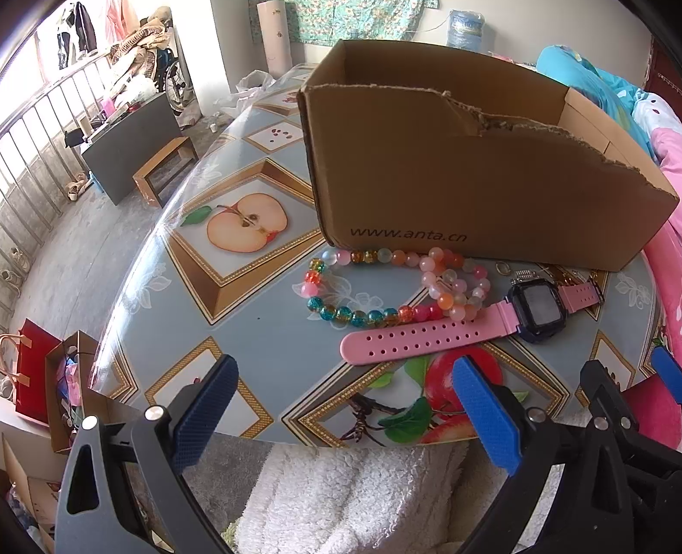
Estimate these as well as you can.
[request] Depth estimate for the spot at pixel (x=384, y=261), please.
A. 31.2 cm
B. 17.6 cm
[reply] B.
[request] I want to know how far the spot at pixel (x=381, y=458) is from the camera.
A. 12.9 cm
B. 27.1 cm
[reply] A.
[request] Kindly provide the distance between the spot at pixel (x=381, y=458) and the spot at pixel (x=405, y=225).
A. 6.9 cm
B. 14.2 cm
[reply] B.
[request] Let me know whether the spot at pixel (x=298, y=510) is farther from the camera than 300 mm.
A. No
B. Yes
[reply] A.
